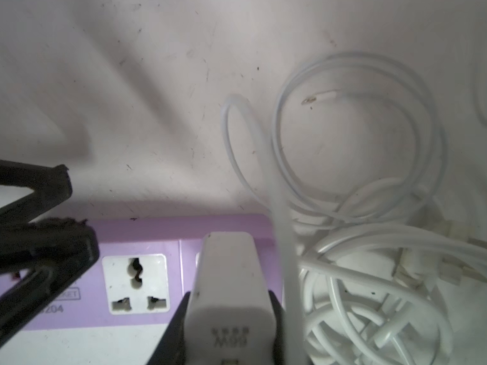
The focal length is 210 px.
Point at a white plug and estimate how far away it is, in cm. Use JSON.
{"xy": [229, 322], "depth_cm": 6.3}
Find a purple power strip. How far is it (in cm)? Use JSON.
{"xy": [172, 237], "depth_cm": 11.0}
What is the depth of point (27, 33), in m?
0.111
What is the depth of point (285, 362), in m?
0.061
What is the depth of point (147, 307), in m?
0.113
